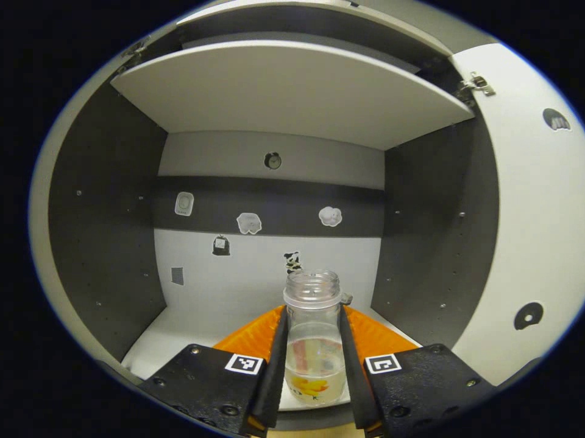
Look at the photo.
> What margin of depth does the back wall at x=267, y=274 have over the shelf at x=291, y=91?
Approx. 15.3 cm
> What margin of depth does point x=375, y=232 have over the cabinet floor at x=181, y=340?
Approx. 14.6 cm
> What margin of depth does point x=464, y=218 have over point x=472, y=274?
Approx. 2.9 cm
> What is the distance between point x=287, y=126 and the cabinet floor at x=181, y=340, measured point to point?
Approx. 46.5 cm
